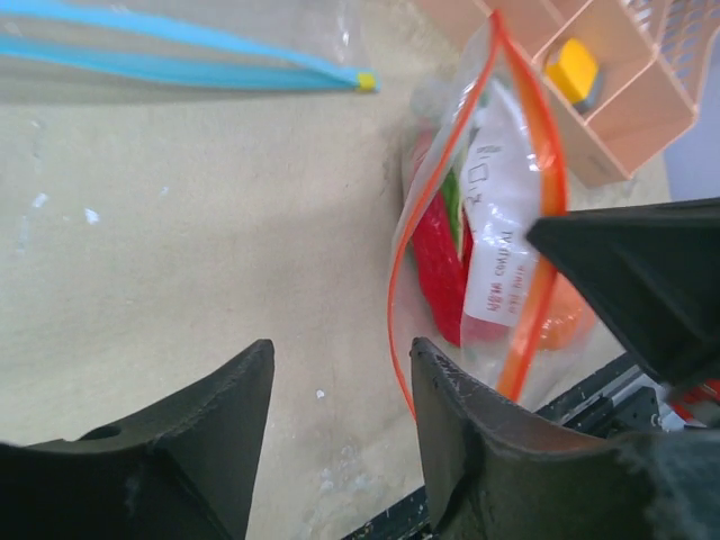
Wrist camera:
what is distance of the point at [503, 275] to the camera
20.9 cm

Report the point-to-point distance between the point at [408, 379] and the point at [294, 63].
22.8 cm

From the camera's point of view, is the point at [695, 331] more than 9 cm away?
Yep

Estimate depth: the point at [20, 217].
20.3 cm

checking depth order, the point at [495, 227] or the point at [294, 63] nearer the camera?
The point at [495, 227]

